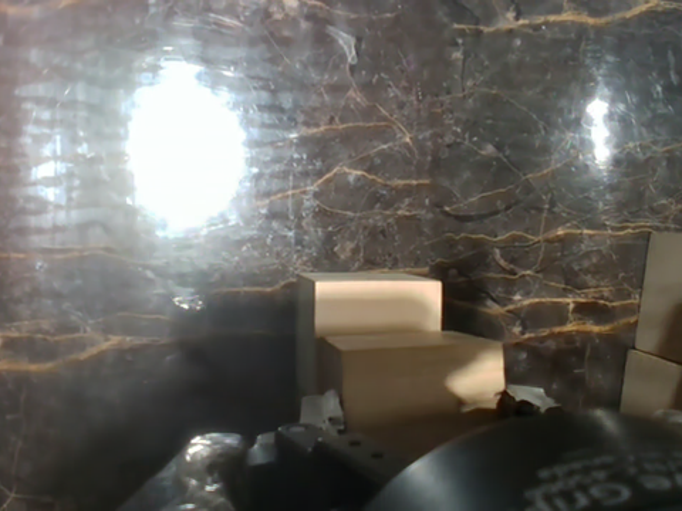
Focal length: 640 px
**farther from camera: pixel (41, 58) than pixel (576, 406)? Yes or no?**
no

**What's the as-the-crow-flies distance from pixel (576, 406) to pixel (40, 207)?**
26.3 cm

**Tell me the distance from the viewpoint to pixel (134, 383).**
27.3 cm

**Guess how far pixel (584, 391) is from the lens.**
32.1 cm

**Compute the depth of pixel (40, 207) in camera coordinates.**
26.1 cm

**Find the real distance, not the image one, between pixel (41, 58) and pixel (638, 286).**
29.2 cm

